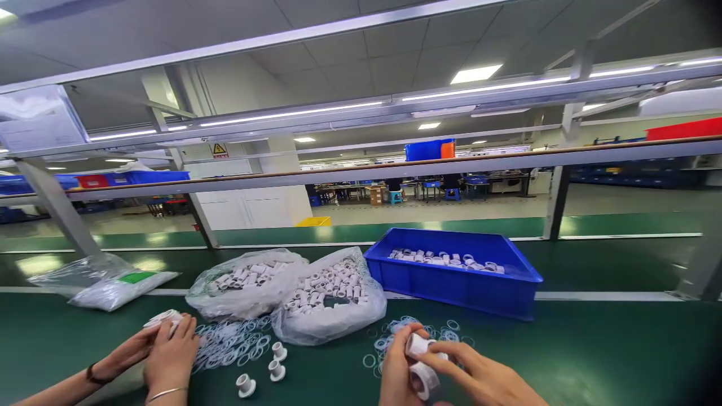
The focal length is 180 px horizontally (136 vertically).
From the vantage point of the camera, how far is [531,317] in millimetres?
479

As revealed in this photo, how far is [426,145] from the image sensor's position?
1.725 ft

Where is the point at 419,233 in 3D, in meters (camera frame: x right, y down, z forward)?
(0.291, 0.206, 0.934)

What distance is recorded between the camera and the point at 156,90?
174.0 cm

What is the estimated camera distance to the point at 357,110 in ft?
1.929

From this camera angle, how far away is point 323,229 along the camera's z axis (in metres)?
6.661

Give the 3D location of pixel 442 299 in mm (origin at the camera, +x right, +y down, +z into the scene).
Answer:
(249, 401, 562)

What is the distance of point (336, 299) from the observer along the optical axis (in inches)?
23.56

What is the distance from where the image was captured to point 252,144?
2059mm

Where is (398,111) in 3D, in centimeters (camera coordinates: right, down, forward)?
(11.2, -40.5, 58.1)

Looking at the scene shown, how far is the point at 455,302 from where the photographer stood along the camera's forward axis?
54.8cm

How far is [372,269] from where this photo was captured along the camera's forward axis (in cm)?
63.0
